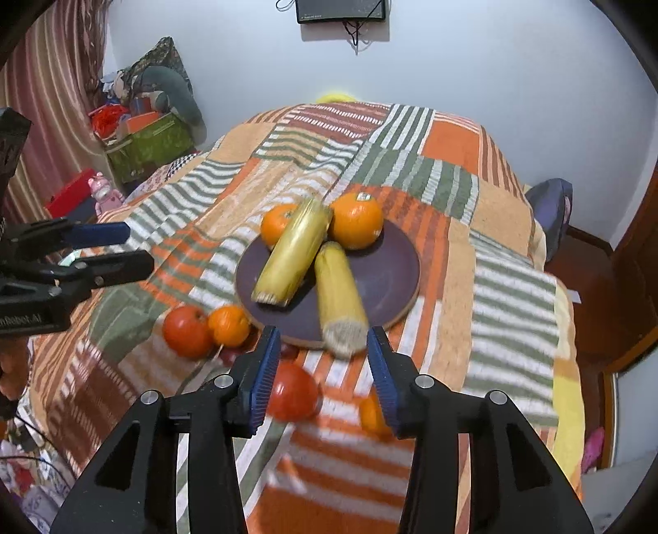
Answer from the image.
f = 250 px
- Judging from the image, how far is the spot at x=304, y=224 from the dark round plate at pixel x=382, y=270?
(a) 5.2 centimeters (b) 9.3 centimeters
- b
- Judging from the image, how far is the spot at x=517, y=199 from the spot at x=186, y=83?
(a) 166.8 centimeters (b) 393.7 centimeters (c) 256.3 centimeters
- a
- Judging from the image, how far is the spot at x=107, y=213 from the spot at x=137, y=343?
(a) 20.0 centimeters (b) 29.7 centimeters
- b
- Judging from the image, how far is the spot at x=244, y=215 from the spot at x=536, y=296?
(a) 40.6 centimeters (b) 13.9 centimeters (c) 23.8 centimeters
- a
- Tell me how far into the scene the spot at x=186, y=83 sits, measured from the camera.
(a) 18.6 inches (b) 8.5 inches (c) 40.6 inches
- c
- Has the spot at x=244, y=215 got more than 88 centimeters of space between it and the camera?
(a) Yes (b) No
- b
